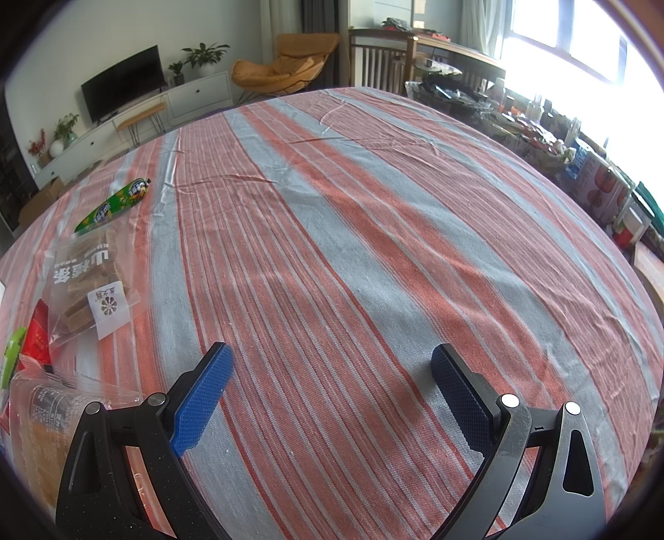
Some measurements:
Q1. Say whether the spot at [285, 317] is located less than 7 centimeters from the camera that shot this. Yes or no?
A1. No.

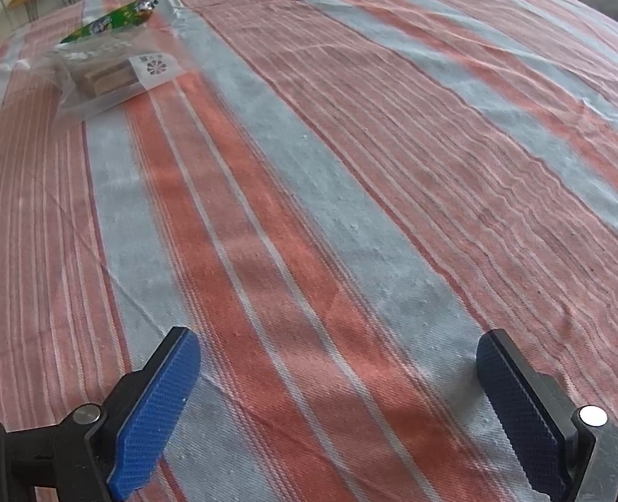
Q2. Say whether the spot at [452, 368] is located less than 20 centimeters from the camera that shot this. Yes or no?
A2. Yes.

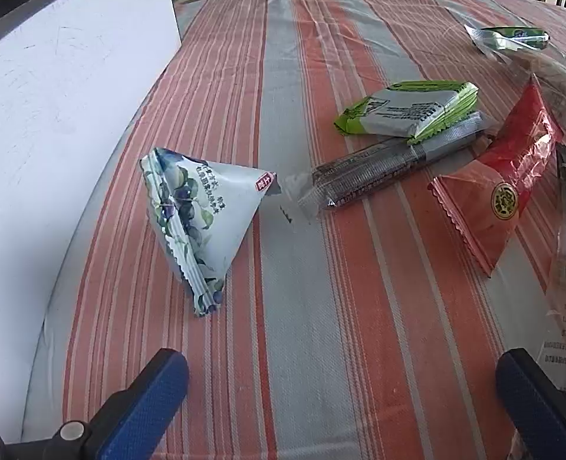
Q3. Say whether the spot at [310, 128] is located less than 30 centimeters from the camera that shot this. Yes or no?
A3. Yes.

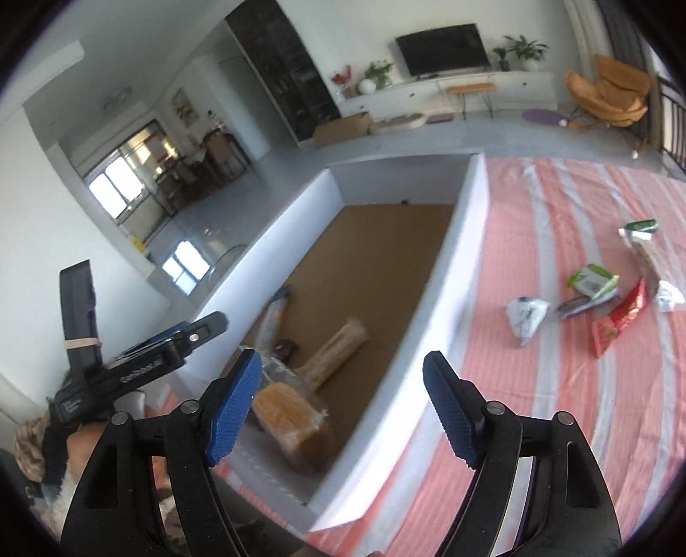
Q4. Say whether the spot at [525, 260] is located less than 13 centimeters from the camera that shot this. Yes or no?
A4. No.

